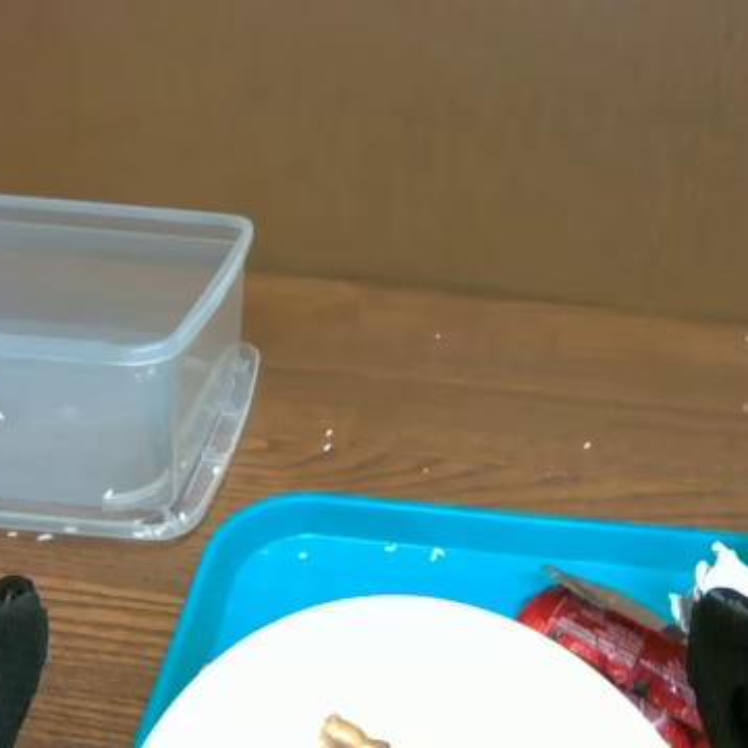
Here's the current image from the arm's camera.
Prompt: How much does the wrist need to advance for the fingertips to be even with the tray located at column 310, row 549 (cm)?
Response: Approx. 18.8cm.

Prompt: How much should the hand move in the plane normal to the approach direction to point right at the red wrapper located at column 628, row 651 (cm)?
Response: Right by 10.6cm / down by 14.9cm.

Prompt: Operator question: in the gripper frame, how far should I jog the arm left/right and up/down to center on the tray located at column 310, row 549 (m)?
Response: Left by 0.028m / down by 0.148m.

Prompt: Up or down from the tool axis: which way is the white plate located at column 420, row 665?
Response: Down.

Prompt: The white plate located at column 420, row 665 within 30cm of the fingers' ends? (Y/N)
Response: Y.

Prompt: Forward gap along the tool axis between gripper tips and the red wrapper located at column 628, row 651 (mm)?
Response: Approx. 126mm.

